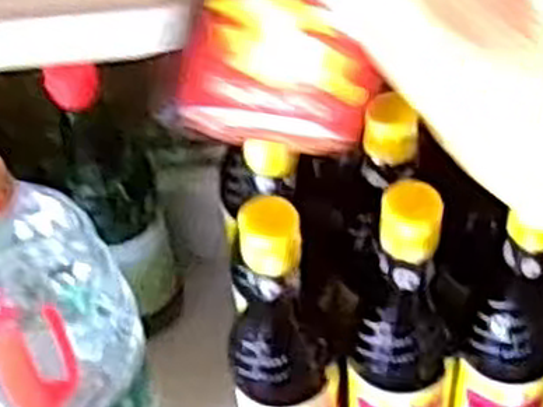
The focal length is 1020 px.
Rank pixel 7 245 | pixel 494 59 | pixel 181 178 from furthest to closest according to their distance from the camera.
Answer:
pixel 181 178
pixel 7 245
pixel 494 59

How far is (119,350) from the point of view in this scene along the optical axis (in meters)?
0.615

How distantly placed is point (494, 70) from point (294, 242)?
35.0cm

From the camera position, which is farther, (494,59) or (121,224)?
(121,224)

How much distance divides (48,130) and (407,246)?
0.278 m

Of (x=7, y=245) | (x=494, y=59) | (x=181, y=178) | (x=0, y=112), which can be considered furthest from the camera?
(x=181, y=178)

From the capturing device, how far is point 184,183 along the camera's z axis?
0.775m

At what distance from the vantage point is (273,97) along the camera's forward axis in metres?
0.244

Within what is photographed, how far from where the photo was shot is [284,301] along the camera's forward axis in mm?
555

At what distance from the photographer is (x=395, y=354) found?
597mm

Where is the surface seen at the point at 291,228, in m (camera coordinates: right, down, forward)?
(0.010, 0.013, 0.519)

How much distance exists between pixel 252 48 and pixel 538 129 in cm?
7.2

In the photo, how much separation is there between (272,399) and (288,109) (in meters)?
0.382

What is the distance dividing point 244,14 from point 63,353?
41.6 cm

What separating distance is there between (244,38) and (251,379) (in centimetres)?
40.1

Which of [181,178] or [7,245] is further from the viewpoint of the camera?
[181,178]

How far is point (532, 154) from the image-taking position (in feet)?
0.596

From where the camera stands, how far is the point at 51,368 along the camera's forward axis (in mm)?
594

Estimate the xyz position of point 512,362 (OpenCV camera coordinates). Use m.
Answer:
(0.146, 0.096, 0.605)

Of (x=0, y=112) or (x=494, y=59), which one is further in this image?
(x=0, y=112)

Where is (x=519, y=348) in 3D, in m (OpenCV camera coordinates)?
(0.148, 0.087, 0.598)

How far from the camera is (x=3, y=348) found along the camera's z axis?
556 millimetres

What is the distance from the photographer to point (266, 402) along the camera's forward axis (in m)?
0.604
